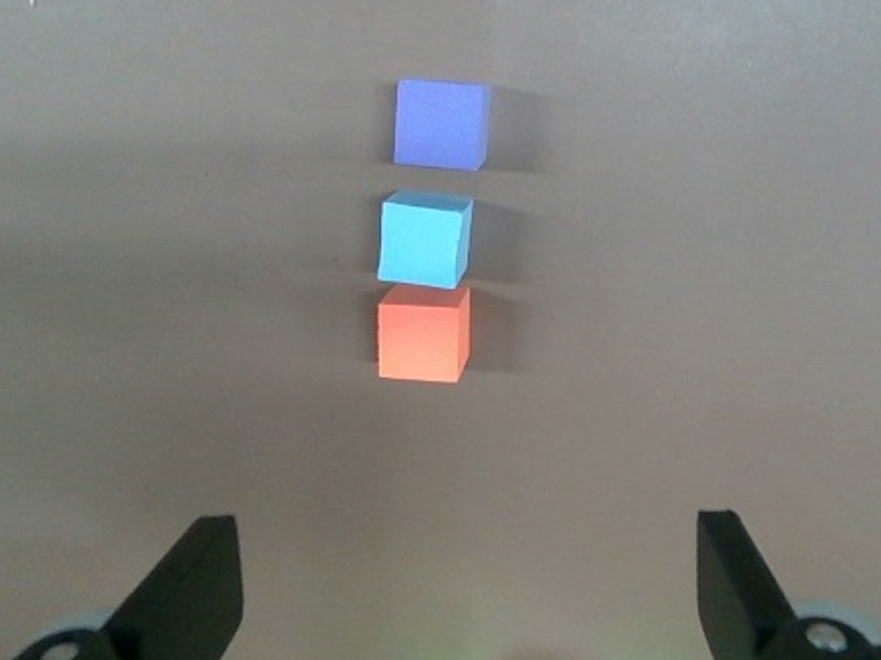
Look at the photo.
How far from the camera would you say the orange block at (424, 321) is?
A) 28.1 centimetres
B) 58.8 centimetres
B
To grasp the blue block at (442, 115), what opening width is needed?
A) 6.4 centimetres
B) 12.0 centimetres
A
To grasp the orange block at (424, 321), what opening width is needed?
A) 4.2 centimetres
B) 11.4 centimetres
C) 18.7 centimetres
D) 6.9 centimetres
D
